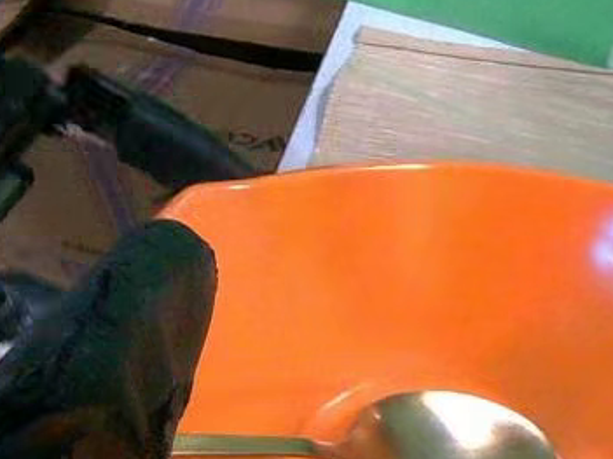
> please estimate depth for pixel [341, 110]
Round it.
From the look of it, pixel [341, 110] is 30 centimetres from the camera.
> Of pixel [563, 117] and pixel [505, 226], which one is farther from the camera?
Between pixel [505, 226] and pixel [563, 117], the more distant from the lens is pixel [563, 117].
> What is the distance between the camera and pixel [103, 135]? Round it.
The scene depth at pixel [103, 135] is 27 centimetres.
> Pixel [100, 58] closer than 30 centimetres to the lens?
No
